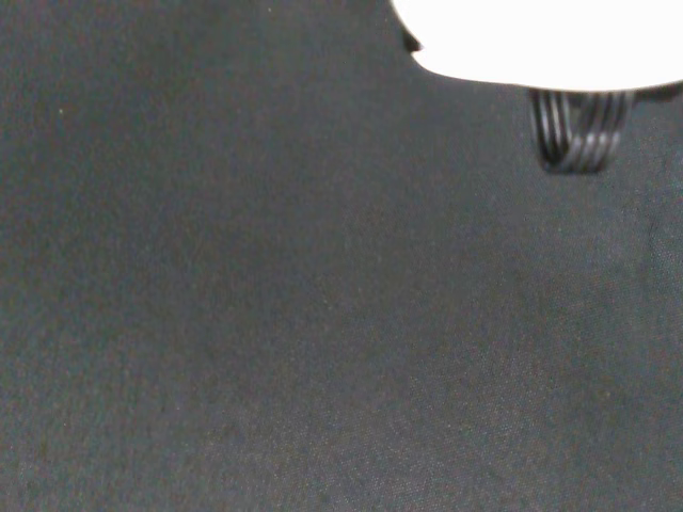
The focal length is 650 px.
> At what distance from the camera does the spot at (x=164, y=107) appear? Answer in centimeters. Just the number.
21.6
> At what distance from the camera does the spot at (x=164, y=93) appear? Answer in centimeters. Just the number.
21.7
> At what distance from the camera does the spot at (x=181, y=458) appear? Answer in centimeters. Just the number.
20.2
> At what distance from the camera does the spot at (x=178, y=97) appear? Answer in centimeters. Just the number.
21.6
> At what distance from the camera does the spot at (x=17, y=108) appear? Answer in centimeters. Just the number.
21.8
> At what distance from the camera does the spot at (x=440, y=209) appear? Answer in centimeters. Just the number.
20.9
